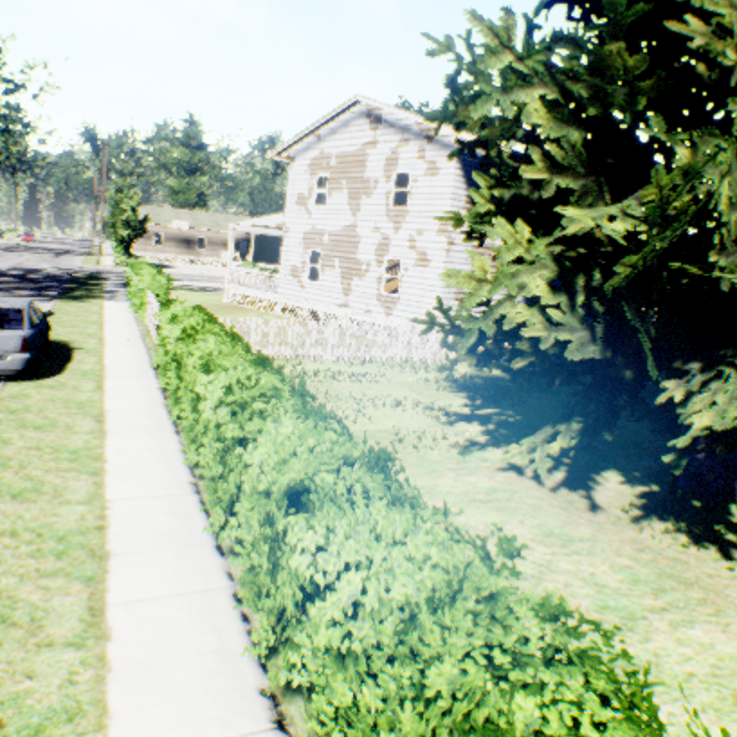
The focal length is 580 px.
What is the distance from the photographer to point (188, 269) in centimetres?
5958

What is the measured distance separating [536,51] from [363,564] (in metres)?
7.07

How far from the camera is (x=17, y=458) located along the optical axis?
8442 millimetres

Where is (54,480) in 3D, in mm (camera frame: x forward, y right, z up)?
(7911, -4219, -1447)

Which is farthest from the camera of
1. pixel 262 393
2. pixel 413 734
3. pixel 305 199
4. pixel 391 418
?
pixel 305 199

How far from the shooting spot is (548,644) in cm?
350

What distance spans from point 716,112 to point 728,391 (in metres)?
3.89

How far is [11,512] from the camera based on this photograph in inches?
274

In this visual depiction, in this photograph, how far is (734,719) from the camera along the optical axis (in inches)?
208

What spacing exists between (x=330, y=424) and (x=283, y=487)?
163 cm

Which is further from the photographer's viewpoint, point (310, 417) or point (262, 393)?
point (262, 393)

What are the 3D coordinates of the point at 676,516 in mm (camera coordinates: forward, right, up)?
(9310, 4688, -2175)

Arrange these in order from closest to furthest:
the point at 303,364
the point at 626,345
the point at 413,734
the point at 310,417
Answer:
the point at 413,734 → the point at 310,417 → the point at 626,345 → the point at 303,364

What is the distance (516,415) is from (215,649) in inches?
410

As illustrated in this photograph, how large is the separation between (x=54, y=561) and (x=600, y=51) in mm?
8809

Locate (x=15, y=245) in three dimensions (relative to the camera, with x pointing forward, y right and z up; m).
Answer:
(71.52, -45.46, 15.96)

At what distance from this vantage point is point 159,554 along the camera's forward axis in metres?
6.49

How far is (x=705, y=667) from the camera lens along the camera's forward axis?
5.91 m

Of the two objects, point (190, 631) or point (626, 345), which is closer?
point (190, 631)

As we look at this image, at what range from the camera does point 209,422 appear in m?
8.11

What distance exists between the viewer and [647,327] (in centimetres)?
741

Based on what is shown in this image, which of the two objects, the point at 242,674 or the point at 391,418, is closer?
the point at 242,674

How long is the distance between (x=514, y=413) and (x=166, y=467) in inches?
343
